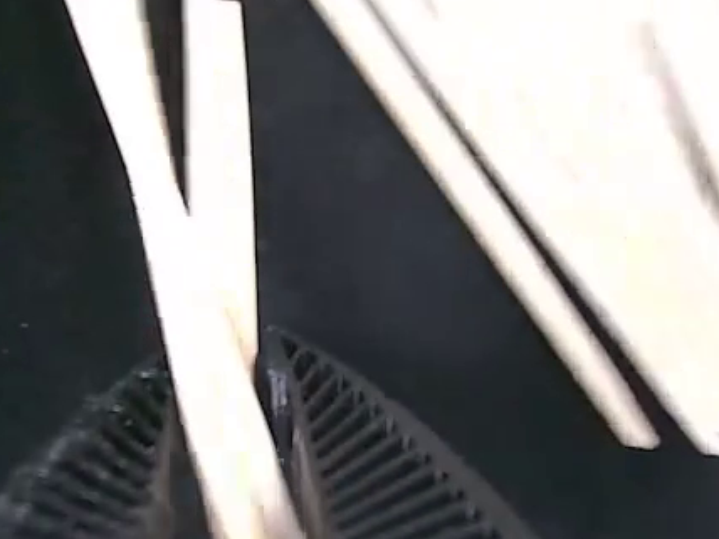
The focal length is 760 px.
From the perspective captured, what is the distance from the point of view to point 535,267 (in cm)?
16.1

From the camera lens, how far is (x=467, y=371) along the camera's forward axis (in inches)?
6.51

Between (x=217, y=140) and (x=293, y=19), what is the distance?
2.6cm

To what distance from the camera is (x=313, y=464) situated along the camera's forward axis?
0.10 meters

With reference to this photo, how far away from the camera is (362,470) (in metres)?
0.10

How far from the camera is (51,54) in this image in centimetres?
13.2

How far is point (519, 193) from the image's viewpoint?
156 mm

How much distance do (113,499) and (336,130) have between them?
8.1 cm

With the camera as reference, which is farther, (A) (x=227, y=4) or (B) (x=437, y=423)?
(B) (x=437, y=423)

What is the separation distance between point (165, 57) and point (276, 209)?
35 mm

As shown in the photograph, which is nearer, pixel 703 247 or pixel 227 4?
pixel 227 4

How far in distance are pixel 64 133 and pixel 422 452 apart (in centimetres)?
8.6

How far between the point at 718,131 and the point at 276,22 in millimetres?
91

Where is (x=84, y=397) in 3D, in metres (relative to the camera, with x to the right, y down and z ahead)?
(-0.055, 0.026, 0.150)

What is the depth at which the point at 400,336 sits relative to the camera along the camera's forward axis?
0.16m

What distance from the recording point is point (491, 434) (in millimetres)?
170

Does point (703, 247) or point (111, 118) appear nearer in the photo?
point (111, 118)

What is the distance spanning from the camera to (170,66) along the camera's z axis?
5.34 inches

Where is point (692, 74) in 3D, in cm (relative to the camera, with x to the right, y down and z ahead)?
(6.5, -3.8, 15.6)

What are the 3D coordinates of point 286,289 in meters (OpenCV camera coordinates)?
(-0.015, 0.004, 0.152)
